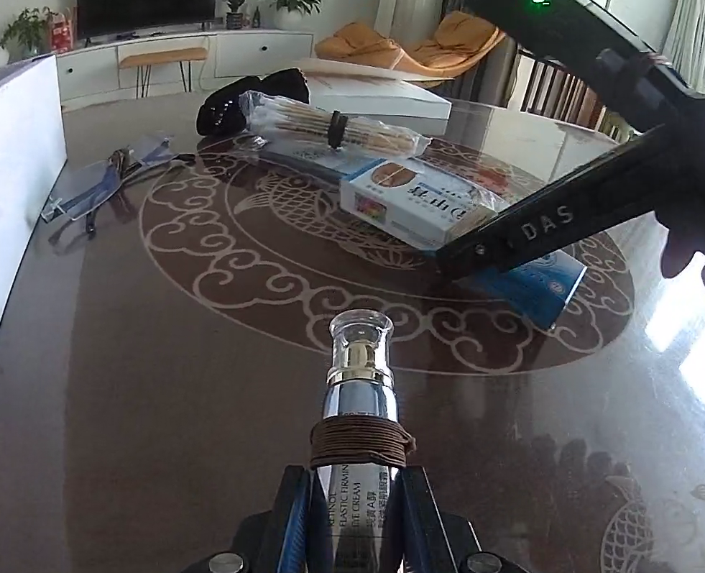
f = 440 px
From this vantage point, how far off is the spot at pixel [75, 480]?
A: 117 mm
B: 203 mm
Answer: A: 117 mm
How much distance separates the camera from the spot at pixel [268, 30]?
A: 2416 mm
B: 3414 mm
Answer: A: 2416 mm
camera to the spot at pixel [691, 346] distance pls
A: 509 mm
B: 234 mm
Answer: B: 234 mm
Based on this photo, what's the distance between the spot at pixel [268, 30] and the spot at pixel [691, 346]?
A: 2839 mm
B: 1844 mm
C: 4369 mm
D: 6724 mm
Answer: A: 2839 mm
